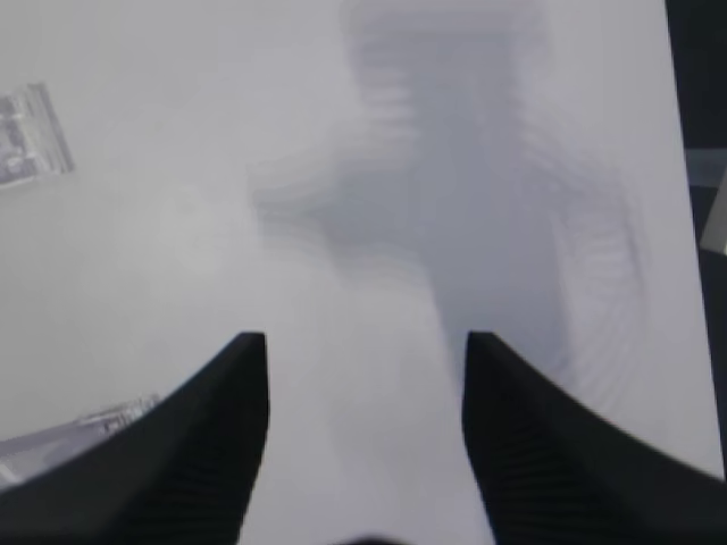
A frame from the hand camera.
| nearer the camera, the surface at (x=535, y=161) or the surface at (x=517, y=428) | the surface at (x=517, y=428) |
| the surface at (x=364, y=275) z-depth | 257 millimeters |
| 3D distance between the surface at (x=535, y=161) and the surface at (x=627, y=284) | 77 millimeters |
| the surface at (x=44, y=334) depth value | 250 millimeters |
